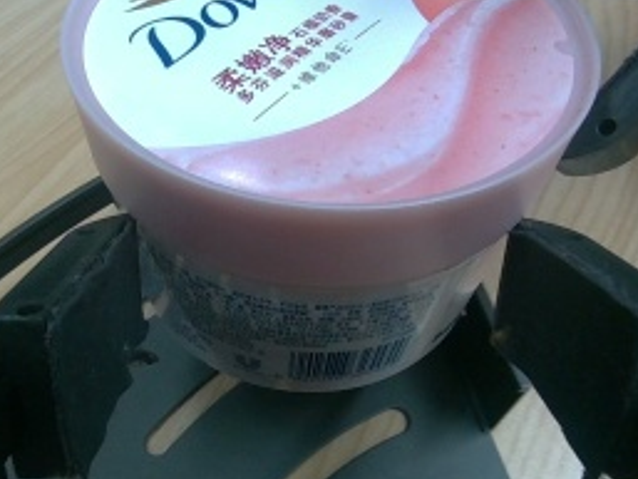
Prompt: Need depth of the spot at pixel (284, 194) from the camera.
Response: 6.7 cm

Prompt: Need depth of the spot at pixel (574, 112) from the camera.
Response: 7.8 cm

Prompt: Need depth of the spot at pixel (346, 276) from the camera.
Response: 7.6 cm

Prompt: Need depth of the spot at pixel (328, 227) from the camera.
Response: 6.8 cm

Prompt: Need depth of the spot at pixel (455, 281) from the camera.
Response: 9.0 cm

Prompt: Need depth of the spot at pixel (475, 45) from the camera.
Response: 8.4 cm

